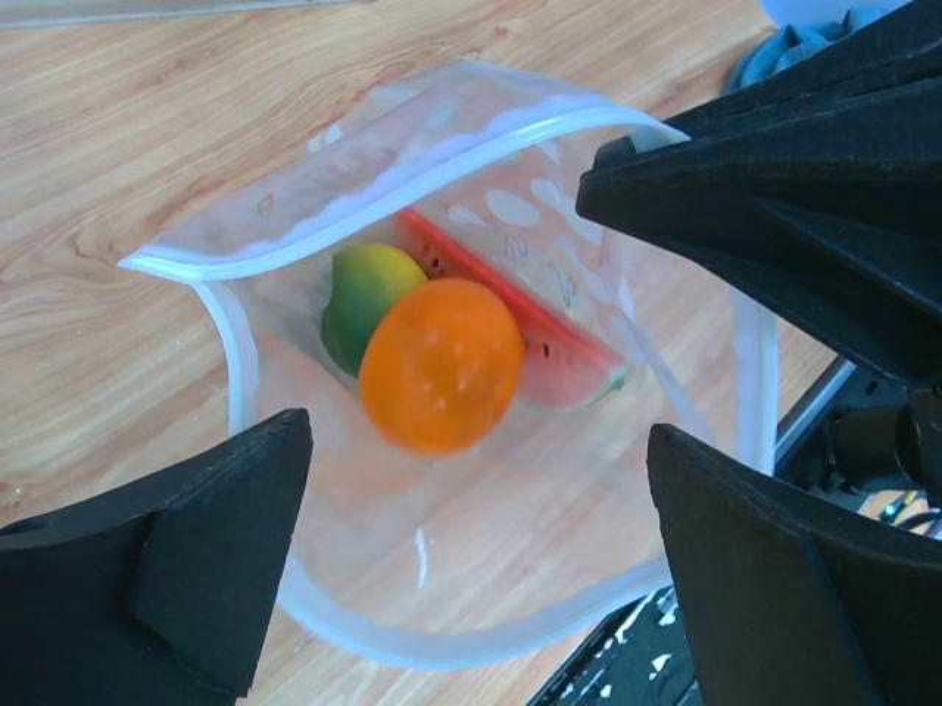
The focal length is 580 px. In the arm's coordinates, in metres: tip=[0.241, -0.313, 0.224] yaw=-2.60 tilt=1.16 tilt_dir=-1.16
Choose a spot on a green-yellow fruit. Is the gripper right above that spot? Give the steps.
Green-yellow fruit: at (374, 272)
Going straight down, the gripper lands at: (378, 475)
Gap right in the image ~ -0.019 m
Gap up in the image ~ 0.093 m
Image right, in the arm's axes = (cos(yaw), sin(yaw)) = (cos(-2.60), sin(-2.60)) = (-0.857, -0.516)
Image up, in the arm's axes = (-sin(yaw), cos(yaw)) = (0.516, -0.857)
Move = gap right * image right + gap up * image up = -0.019 * (-0.857, -0.516) + 0.093 * (0.516, -0.857) = (0.064, -0.070) m
Goal = tip + move = (0.241, -0.313) + (0.064, -0.070) = (0.305, -0.383) m
Length of the move = sqrt(0.064**2 + (-0.070)**2) = 0.095 m
Lined up (within 0.02 m)? 0.095 >= 0.02, so no
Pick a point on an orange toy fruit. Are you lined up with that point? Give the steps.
Orange toy fruit: at (443, 361)
Going straight down, the gripper lands at: (378, 475)
Gap right in the image ~ 0.009 m
Gap up in the image ~ 0.040 m
Image right, in the arm's axes = (cos(yaw), sin(yaw)) = (cos(-2.60), sin(-2.60)) = (-0.857, -0.516)
Image up, in the arm's axes = (-sin(yaw), cos(yaw)) = (0.516, -0.857)
Move = gap right * image right + gap up * image up = 0.009 * (-0.857, -0.516) + 0.040 * (0.516, -0.857) = (0.013, -0.039) m
Goal = tip + move = (0.241, -0.313) + (0.013, -0.039) = (0.254, -0.352) m
Length of the move = sqrt(0.013**2 + (-0.039)**2) = 0.041 m
Lined up (within 0.02 m)? 0.041 >= 0.02, so no
